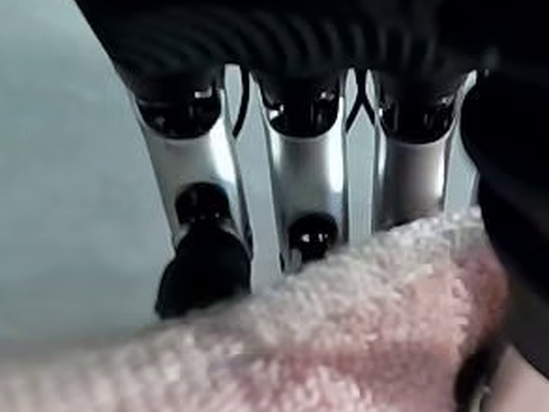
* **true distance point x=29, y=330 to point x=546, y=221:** 222 mm
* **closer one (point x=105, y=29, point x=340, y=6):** point x=340, y=6
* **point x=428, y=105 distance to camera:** 115 mm
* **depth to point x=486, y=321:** 106 mm
